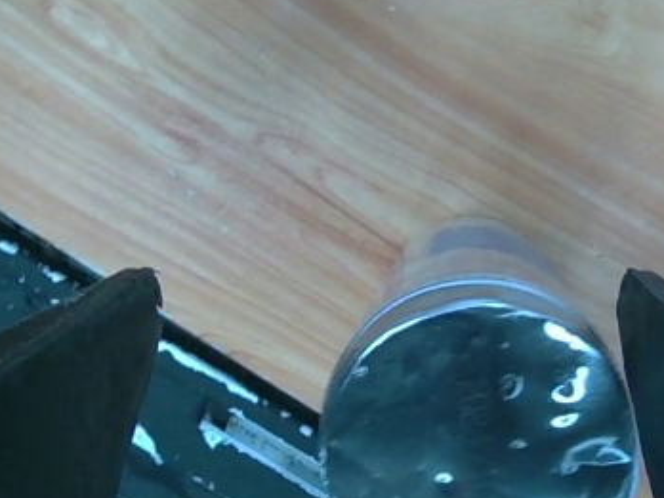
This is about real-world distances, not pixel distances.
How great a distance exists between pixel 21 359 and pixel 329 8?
208mm

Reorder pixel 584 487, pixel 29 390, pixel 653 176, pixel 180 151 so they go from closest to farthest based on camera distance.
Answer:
pixel 29 390
pixel 584 487
pixel 653 176
pixel 180 151

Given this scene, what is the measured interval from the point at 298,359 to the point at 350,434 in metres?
0.158

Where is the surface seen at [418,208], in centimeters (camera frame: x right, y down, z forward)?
(3.1, -1.5, 29.0)

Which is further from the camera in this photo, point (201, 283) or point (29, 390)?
point (201, 283)

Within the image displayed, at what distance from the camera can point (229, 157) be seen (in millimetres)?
298

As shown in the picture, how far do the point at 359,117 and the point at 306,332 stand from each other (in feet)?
0.262

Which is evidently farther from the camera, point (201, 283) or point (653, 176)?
point (201, 283)

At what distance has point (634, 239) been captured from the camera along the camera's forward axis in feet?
0.915

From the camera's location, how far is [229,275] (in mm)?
304

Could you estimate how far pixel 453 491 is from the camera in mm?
144

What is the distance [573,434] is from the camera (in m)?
0.140

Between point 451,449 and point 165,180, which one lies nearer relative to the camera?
point 451,449

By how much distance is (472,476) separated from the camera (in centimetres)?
14.3

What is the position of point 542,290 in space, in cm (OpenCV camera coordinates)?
(4.0, 0.8, 15.1)

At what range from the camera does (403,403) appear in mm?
145

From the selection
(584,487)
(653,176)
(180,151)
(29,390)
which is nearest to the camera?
(29,390)

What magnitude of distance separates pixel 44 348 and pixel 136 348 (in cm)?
3.4

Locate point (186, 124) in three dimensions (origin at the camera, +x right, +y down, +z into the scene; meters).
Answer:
(-0.052, -0.045, 0.300)

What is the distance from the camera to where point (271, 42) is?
0.291 meters

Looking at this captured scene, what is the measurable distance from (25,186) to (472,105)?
16.6 centimetres

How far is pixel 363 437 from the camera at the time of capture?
0.147 metres
